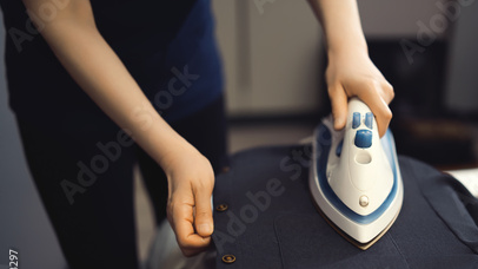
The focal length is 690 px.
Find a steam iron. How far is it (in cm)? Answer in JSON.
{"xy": [356, 177], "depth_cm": 87.8}
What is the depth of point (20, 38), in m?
0.914
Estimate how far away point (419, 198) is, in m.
0.946
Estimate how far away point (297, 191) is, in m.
0.967
